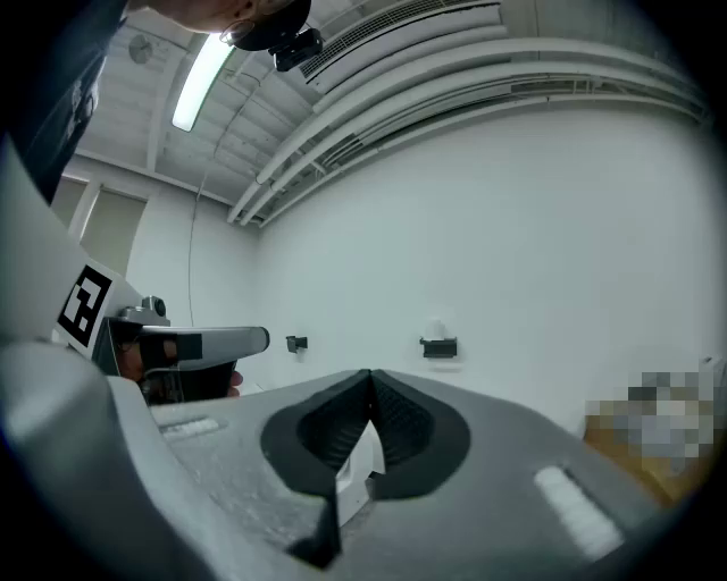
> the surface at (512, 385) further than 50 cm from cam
Yes
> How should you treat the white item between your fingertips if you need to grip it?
Close on it gently and keep it steady so it doesn't slip or get crushed.
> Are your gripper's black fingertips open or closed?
Nearly closed, tips touching
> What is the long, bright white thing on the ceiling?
A light fixture
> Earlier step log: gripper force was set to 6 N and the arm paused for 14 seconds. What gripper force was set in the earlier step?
6 N
